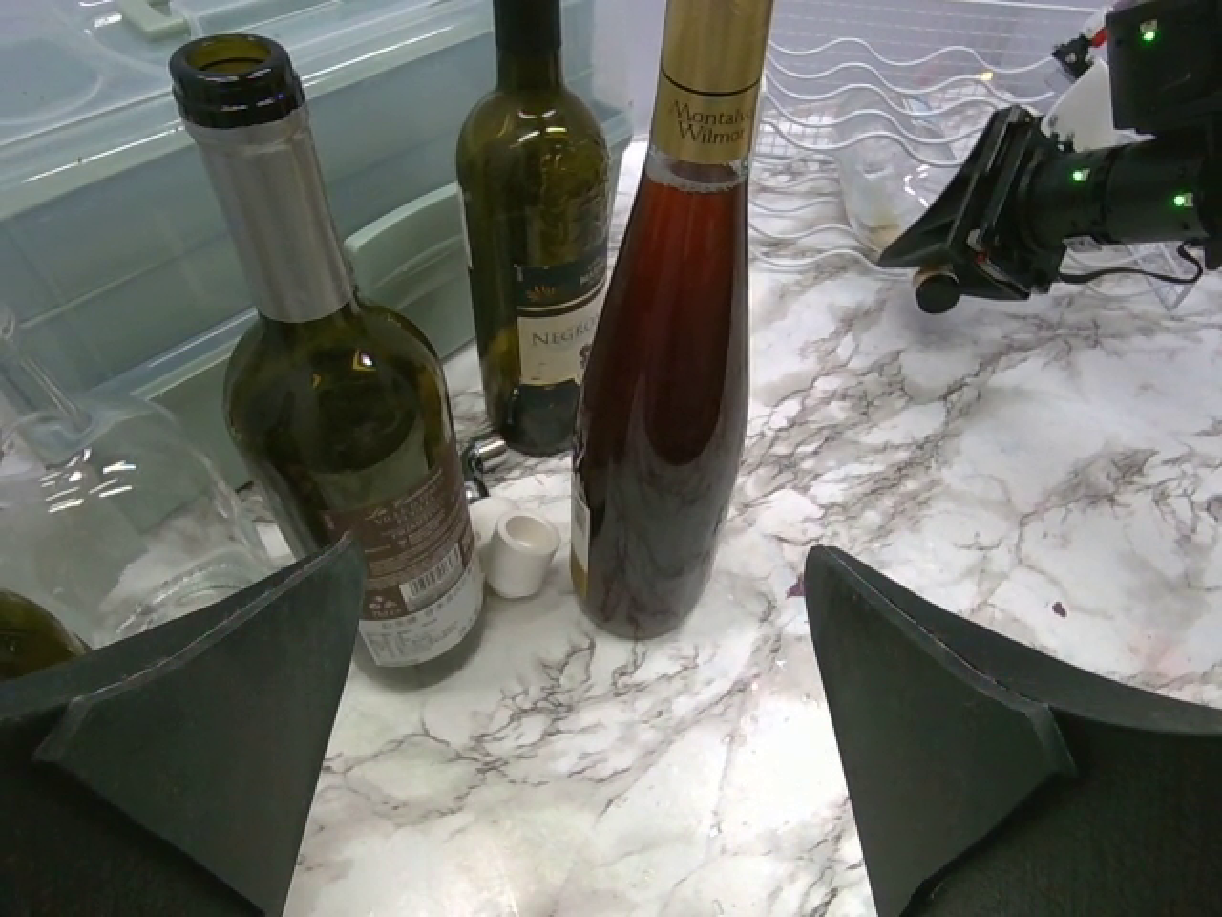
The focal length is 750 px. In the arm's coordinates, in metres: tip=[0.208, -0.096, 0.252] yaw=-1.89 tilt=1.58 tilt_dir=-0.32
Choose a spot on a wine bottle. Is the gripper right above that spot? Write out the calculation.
Wine bottle: at (337, 405)
Spot straight below the gripper: (580, 862)
Error right in the image ≈ -0.080 m
Error up in the image ≈ 0.086 m
Image right, in the arm's axes = (cos(yaw), sin(yaw)) = (cos(-1.89), sin(-1.89)) = (-0.314, -0.949)
Image up, in the arm's axes = (-sin(yaw), cos(yaw)) = (0.949, -0.314)
Move = error right · image right + error up · image up = -0.080 · (-0.314, -0.949) + 0.086 · (0.949, -0.314) = (0.107, 0.049) m
Target = tip + move = (0.208, -0.096) + (0.107, 0.049) = (0.315, -0.047) m
Distance to move = √(0.107² + 0.049²) = 0.118 m
Lined up (within 0.02 m)? 0.118 ≥ 0.02, so no
